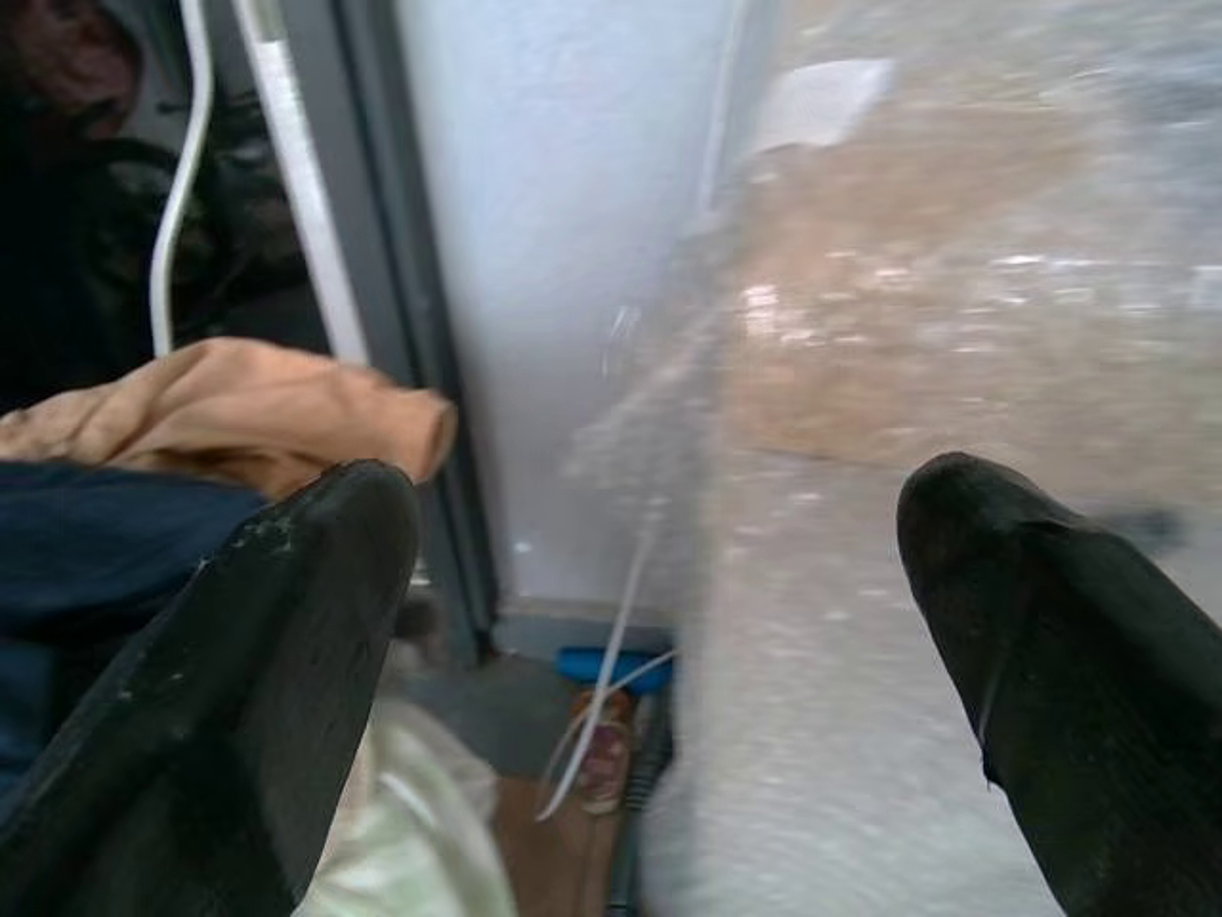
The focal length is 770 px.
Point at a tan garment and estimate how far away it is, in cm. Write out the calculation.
Pixel: (231, 402)
Opposite edges: (72, 391), (450, 447)
Span in the image = sqrt((450 - 72)**2 + (447 - 391)**2) = 382 px
Actual span ~ 18.1 cm
Distance from the camera = focal length * actual span / span in the image = 770 * 18.1 / 382 = 36.5 cm
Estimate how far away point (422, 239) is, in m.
0.679
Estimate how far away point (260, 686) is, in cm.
6.0
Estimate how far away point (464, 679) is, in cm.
91.5
